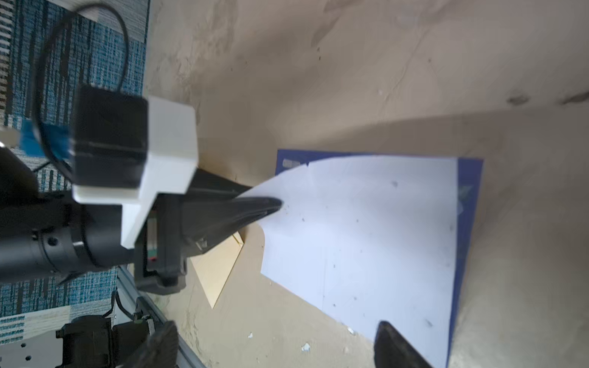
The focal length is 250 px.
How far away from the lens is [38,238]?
155 millimetres

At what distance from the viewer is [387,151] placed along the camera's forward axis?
0.633 ft

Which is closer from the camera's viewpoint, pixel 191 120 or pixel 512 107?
pixel 191 120

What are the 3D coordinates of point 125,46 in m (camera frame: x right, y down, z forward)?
(-0.464, -0.348, 0.673)

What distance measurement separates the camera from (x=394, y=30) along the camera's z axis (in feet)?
0.648

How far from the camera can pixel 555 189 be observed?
0.135 meters

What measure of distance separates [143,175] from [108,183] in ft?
0.047

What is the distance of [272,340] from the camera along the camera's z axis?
25.6 cm

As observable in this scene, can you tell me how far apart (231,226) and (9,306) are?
738 millimetres

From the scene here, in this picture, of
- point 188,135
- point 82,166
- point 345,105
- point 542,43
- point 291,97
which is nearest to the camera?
point 82,166

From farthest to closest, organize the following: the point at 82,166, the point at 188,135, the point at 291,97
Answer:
the point at 291,97 → the point at 188,135 → the point at 82,166

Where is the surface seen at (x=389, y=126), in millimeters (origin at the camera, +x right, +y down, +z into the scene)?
(69, -39, 194)

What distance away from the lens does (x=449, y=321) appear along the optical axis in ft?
0.518

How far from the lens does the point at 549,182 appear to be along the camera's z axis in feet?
0.447

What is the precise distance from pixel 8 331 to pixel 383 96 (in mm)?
897

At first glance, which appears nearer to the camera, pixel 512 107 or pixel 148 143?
pixel 148 143

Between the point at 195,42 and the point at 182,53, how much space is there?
0.179 ft

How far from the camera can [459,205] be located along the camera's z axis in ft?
0.525

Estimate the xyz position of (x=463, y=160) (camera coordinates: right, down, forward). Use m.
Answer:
(0.100, -0.013, 0.161)

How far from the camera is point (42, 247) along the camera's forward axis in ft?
0.508

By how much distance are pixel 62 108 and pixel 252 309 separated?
2.215 ft

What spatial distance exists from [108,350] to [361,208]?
463 millimetres
